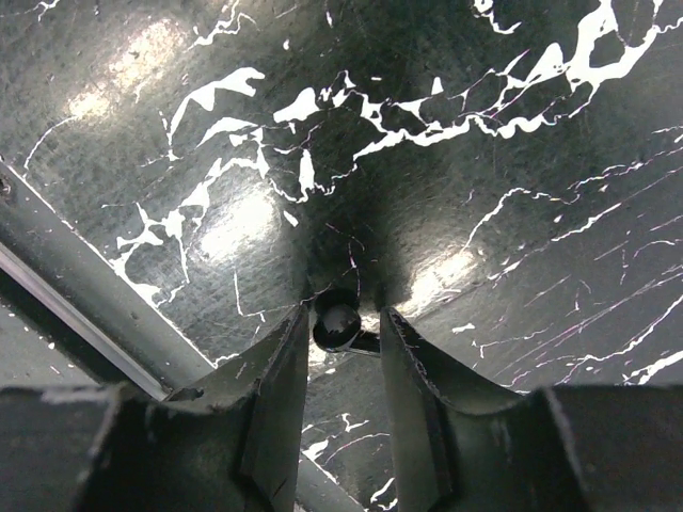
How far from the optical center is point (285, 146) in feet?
0.433

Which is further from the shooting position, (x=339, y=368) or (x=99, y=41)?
(x=339, y=368)

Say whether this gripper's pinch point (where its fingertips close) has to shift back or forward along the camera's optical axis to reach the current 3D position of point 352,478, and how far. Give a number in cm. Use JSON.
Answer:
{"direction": "forward", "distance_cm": 4.4}

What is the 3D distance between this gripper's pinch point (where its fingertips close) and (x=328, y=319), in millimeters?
5

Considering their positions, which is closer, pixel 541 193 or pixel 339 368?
pixel 541 193

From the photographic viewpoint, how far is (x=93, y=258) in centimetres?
14.8

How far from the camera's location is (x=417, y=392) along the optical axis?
0.242ft

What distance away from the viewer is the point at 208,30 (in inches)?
4.67

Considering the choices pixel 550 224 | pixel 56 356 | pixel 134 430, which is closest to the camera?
pixel 134 430

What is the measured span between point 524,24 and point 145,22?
10.8cm

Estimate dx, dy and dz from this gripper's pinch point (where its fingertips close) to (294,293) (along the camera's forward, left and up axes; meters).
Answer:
(0.004, 0.017, 0.007)

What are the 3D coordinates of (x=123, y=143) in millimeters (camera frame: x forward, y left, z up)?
(131, 70, 37)

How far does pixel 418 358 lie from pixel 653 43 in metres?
0.116

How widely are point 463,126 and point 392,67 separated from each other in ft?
0.094

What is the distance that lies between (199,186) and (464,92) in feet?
0.292

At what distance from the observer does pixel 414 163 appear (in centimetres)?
13.5

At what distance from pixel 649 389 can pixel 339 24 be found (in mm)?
118

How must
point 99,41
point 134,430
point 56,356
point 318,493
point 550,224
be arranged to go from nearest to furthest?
point 134,430 → point 99,41 → point 550,224 → point 56,356 → point 318,493

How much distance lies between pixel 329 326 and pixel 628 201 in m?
0.111

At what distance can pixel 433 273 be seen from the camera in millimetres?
151

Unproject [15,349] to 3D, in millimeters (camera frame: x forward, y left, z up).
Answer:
(161, 129, -35)

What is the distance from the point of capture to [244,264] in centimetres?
14.8

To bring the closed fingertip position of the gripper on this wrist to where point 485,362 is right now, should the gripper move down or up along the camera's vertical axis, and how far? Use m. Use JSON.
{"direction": "down", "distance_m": 0.021}

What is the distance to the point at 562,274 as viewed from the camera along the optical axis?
0.151 m

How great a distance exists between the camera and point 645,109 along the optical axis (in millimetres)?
128

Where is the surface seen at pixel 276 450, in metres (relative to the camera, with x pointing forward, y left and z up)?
(0.086, 0.014, -0.039)

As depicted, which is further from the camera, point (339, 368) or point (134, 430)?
point (339, 368)
